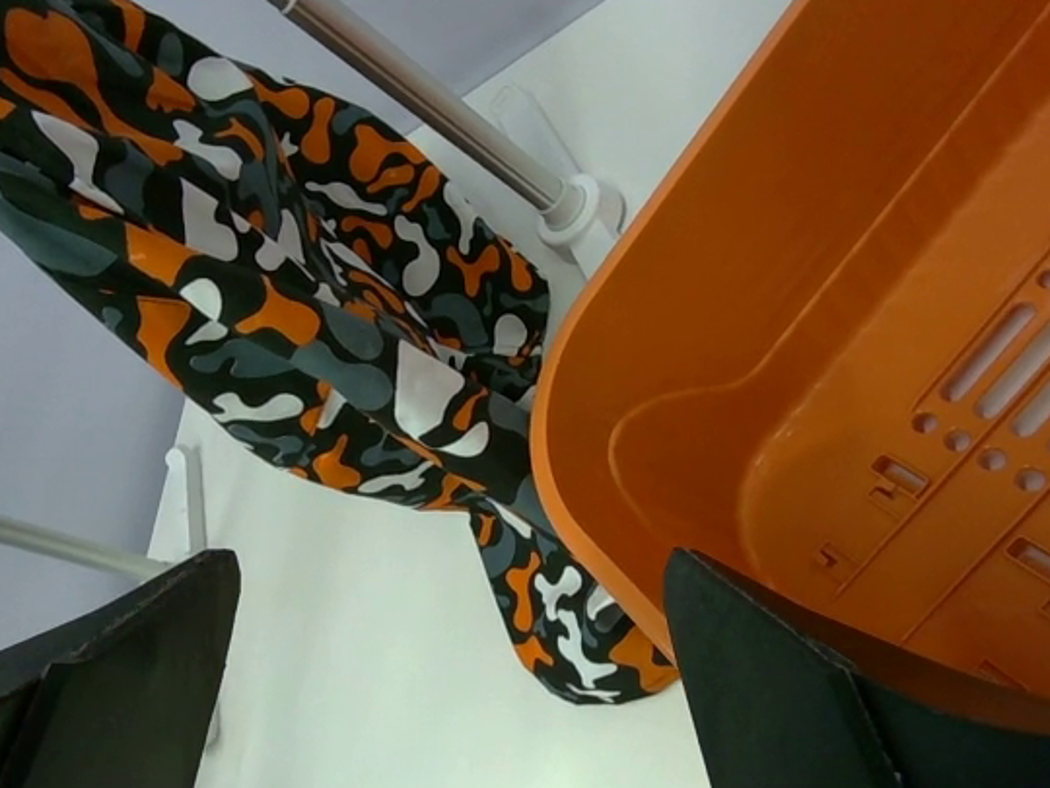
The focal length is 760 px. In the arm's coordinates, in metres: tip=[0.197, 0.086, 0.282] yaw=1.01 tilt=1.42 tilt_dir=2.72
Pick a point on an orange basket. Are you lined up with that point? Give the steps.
Orange basket: pixel (805, 384)
Spot straight below the gripper: (894, 728)
Error right in the image ≈ 0.009 m (measured parallel to the ground, though from here the point appears left of the landing spot)
Error up in the image ≈ 0.157 m
Image right, in the arm's axes = (cos(yaw), sin(yaw)) = (cos(1.01), sin(1.01)) = (0.532, 0.847)
Image up, in the arm's axes = (-sin(yaw), cos(yaw)) = (-0.847, 0.532)
Move = error right × image right + error up × image up = 0.009 × (0.532, 0.847) + 0.157 × (-0.847, 0.532) = (-0.128, 0.091) m
Target = tip + move = (0.197, 0.086) + (-0.128, 0.091) = (0.069, 0.177) m
Distance to move = √((-0.128)² + 0.091²) = 0.157 m
Lined up (within 0.02 m)? 0.157 ≥ 0.02, so no
